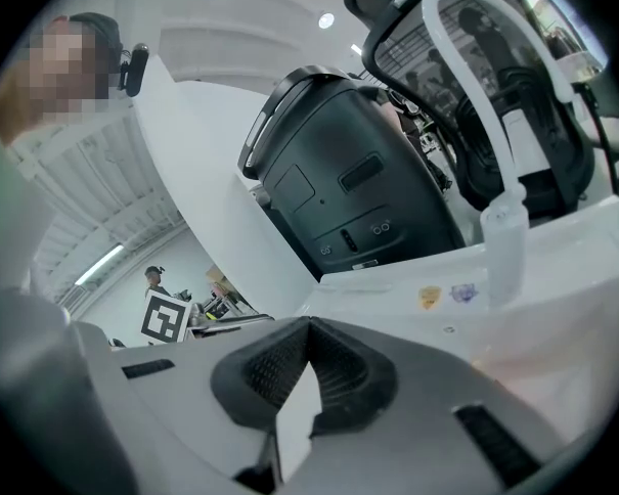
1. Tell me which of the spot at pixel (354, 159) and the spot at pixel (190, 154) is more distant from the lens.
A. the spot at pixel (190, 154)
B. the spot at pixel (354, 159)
A. the spot at pixel (190, 154)
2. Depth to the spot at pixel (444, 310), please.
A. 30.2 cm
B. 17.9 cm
B. 17.9 cm
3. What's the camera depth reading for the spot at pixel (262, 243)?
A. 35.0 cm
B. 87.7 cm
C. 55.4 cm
C. 55.4 cm
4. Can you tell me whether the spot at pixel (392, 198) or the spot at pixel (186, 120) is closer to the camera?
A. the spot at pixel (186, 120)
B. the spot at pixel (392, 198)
B. the spot at pixel (392, 198)
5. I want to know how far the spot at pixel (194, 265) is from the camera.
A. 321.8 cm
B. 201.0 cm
A. 321.8 cm
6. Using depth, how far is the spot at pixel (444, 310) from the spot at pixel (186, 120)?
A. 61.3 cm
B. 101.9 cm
B. 101.9 cm
